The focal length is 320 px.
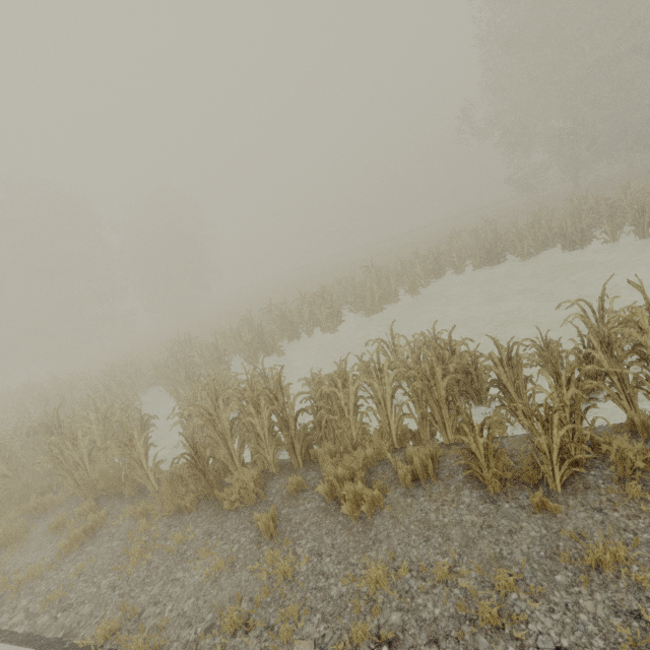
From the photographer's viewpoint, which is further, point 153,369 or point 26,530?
point 153,369

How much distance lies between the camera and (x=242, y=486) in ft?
17.5

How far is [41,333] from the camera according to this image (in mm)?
29203

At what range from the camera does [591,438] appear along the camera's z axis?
4.08 meters

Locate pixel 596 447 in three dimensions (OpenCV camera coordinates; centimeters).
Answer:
(340, 153, 407)

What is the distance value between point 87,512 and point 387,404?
6527mm

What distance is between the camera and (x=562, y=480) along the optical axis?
12.2ft

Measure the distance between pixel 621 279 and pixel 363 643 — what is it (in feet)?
42.1

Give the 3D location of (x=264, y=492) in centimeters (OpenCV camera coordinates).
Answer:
(-103, 285, 554)

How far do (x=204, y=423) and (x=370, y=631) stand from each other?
13.4 ft

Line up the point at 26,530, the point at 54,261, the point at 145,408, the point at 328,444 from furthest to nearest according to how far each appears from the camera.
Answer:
the point at 54,261 > the point at 145,408 > the point at 26,530 > the point at 328,444

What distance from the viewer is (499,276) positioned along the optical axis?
50.6ft

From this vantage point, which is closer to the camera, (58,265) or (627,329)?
(627,329)

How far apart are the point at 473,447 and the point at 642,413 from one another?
221cm

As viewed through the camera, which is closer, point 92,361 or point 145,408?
point 145,408

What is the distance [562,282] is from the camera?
12.1 meters

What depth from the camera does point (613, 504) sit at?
11.3 feet

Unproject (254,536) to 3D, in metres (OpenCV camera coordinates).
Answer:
(-1.02, 3.06, 4.70)

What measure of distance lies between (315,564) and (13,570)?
5.73 meters

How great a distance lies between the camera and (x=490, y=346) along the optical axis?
30.7 ft

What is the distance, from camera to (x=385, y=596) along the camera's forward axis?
3361 mm

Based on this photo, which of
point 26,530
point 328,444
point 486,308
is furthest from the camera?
point 486,308
